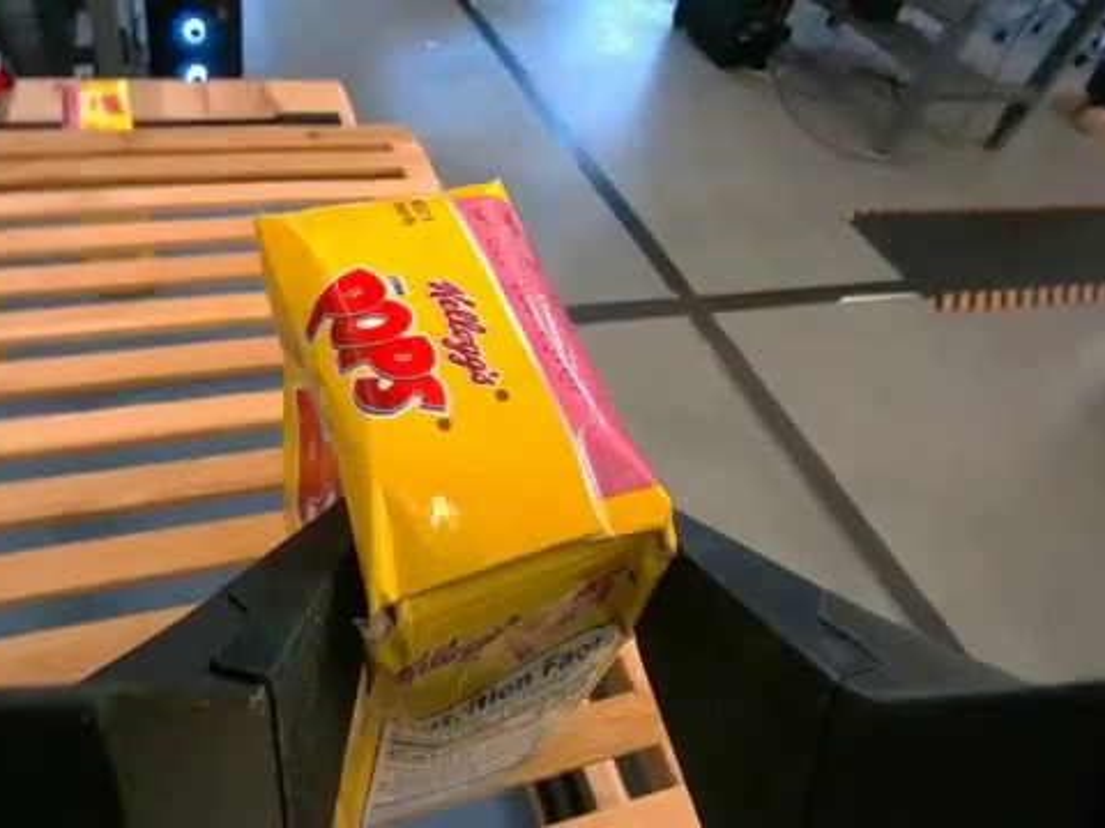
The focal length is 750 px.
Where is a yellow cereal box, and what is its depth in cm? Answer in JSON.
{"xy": [452, 422], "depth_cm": 8.8}
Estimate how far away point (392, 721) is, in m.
0.10
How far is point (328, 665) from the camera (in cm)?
7.3
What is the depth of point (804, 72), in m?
3.37
